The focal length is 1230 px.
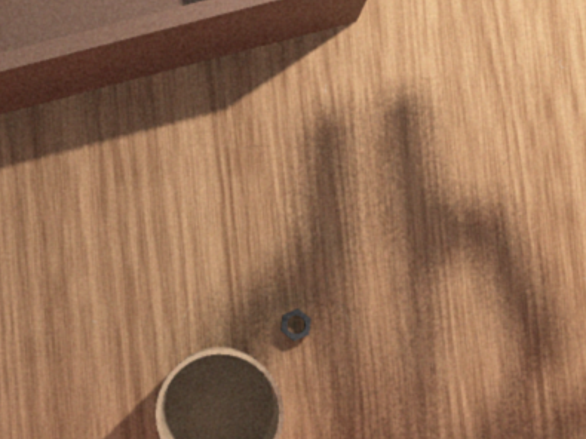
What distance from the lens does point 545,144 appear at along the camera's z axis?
0.870 meters

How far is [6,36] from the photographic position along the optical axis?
849mm

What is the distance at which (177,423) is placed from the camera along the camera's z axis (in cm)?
83.3

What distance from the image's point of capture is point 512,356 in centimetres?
85.6

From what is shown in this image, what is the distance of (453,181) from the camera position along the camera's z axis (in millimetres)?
864
